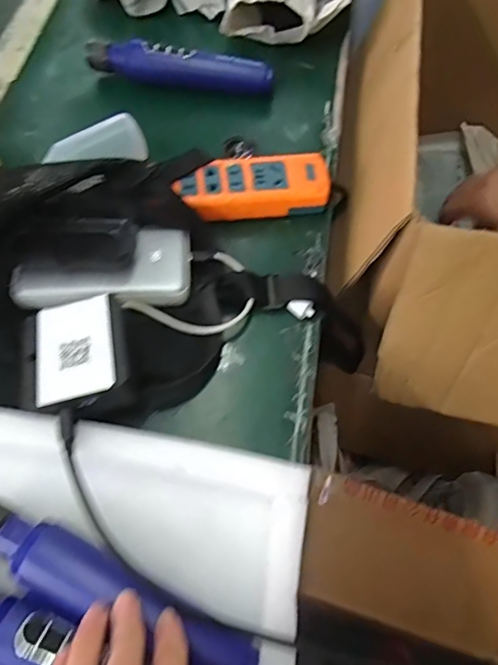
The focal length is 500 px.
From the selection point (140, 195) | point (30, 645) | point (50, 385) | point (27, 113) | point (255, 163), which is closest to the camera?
point (30, 645)

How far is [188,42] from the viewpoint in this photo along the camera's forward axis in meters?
0.593

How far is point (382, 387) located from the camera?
1.534 ft

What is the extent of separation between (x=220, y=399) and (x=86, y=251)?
15.8cm

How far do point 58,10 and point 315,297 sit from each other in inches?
18.81

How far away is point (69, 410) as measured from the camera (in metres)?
0.331

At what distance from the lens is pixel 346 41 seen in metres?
0.563

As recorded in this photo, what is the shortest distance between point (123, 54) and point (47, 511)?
1.427ft

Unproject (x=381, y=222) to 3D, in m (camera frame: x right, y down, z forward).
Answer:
(0.105, -0.087, 0.393)

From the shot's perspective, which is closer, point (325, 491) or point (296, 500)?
point (296, 500)

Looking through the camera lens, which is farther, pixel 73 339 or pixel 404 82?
pixel 404 82

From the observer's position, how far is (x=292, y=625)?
28.9cm

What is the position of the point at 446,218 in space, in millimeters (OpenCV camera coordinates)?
(212, -122, 531)

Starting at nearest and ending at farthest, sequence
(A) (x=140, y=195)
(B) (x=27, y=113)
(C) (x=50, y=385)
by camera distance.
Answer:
(C) (x=50, y=385), (A) (x=140, y=195), (B) (x=27, y=113)

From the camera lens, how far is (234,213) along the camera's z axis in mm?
441

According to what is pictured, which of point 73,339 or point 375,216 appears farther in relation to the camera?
point 375,216

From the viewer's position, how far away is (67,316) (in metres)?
0.361

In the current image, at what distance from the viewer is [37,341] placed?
1.152 feet

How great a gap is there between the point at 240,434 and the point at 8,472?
16.8 centimetres

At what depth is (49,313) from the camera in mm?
367

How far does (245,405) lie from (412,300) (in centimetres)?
15.8

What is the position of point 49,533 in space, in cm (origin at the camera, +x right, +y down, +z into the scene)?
(-12.5, 12.6, 30.9)

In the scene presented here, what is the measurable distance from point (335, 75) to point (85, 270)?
1.201ft
